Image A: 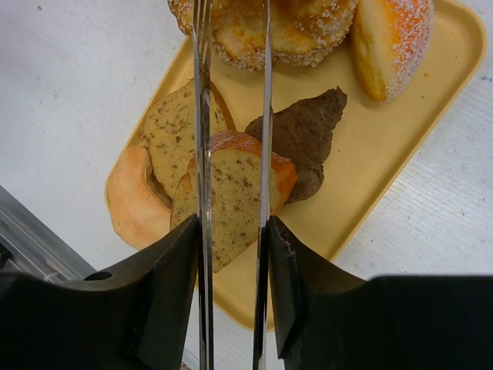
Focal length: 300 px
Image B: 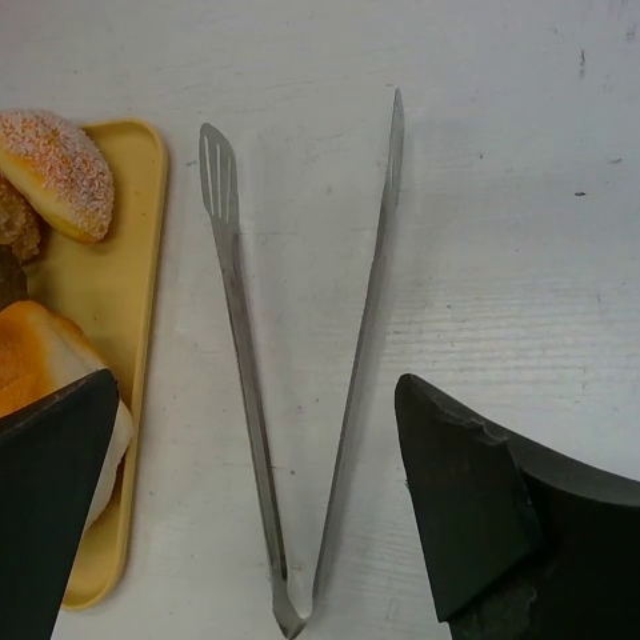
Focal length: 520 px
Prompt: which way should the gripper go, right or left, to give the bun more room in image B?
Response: right

